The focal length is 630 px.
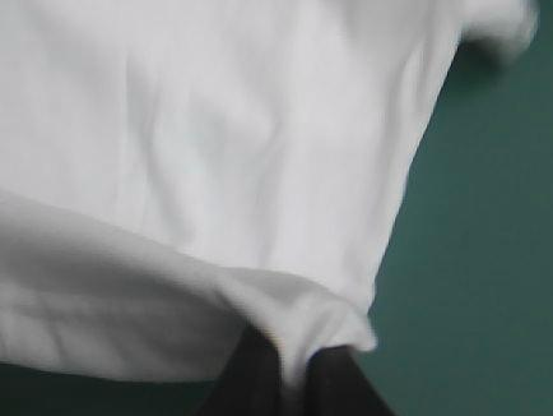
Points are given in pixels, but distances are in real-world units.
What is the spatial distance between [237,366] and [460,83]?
30.6 centimetres

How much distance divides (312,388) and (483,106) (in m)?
0.31

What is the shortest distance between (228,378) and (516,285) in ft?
0.89

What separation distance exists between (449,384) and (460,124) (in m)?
0.14

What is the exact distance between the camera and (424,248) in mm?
334

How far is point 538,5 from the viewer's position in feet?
1.28

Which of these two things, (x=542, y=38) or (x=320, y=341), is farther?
(x=542, y=38)

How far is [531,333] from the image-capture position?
1.068 feet

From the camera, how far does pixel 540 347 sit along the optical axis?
1.062ft

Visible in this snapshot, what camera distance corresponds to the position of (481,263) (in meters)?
0.34

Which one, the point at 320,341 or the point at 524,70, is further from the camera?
the point at 524,70

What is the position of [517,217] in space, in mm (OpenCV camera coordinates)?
(132, 5, 345)

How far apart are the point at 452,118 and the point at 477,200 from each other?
0.05 meters

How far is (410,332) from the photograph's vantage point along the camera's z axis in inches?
12.58

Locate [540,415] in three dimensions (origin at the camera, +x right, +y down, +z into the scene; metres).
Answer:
(0.130, 0.102, 0.311)

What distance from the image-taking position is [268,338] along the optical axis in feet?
0.36

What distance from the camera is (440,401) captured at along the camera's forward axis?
1.018 feet

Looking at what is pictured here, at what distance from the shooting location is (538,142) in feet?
1.18

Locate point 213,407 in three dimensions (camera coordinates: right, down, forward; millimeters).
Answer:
(-9, 28, 88)
